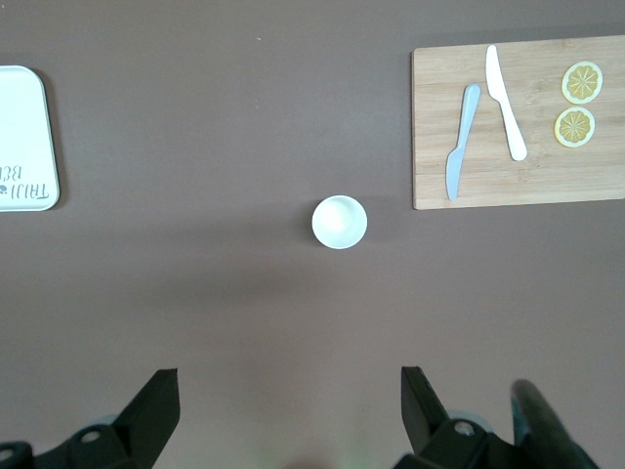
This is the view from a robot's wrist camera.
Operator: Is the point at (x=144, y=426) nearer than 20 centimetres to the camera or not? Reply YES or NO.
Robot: YES.
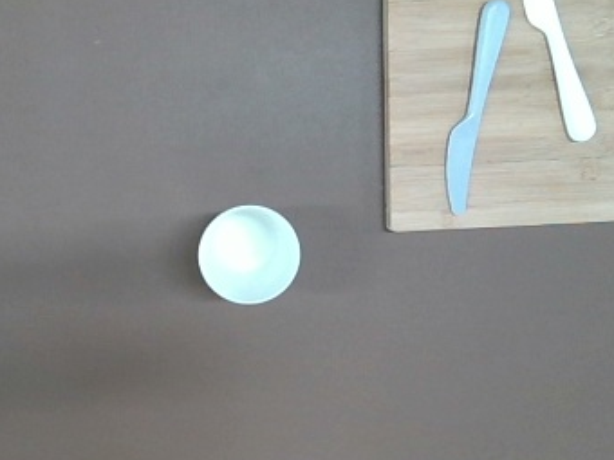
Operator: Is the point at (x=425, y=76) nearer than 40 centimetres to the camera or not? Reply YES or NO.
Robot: NO.
